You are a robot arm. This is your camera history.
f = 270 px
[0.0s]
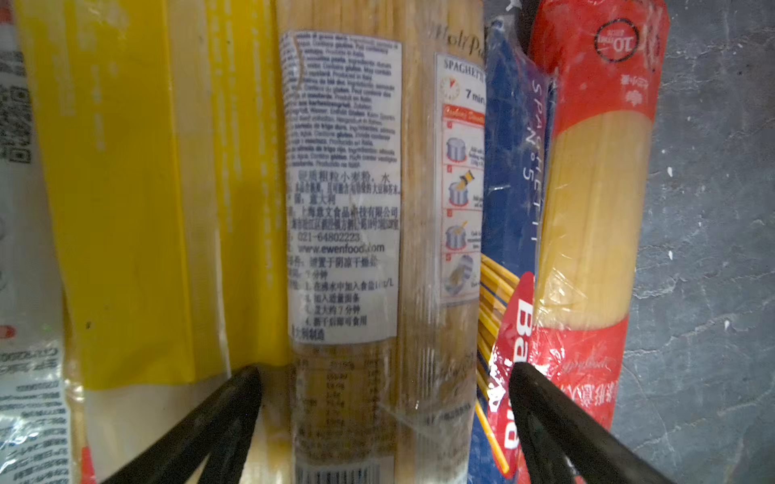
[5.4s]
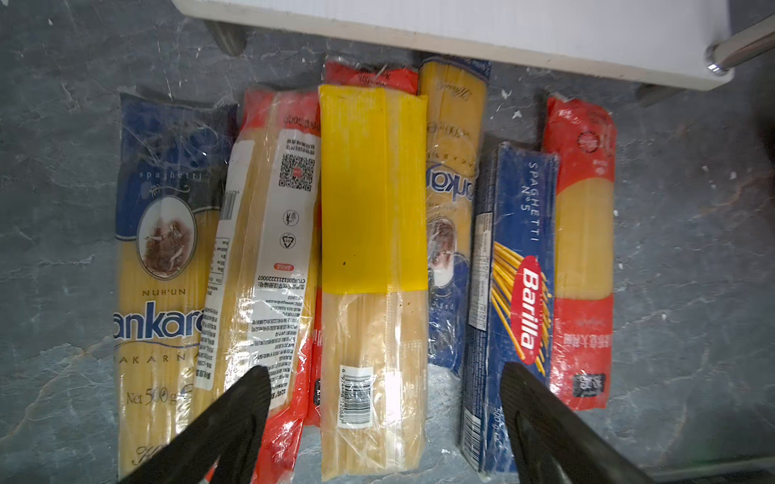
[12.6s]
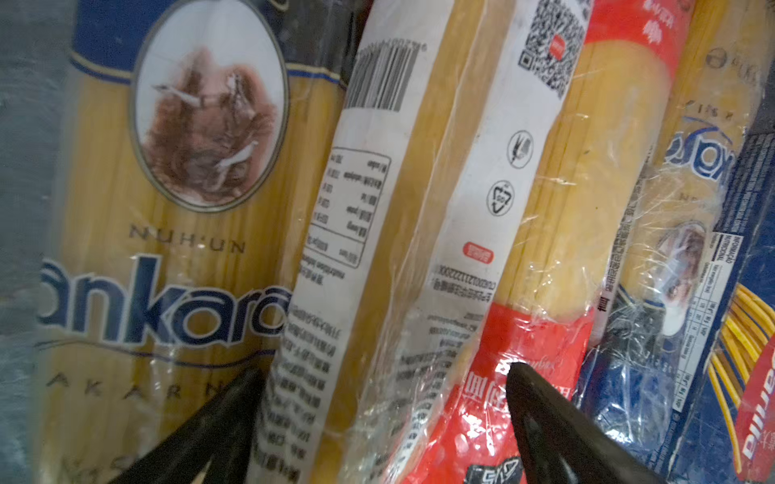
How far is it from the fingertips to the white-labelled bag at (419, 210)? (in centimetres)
5.9 centimetres
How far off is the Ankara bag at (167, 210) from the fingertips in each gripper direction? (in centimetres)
left 6.1 centimetres; up 5.8 centimetres; forward 1.0 centimetres
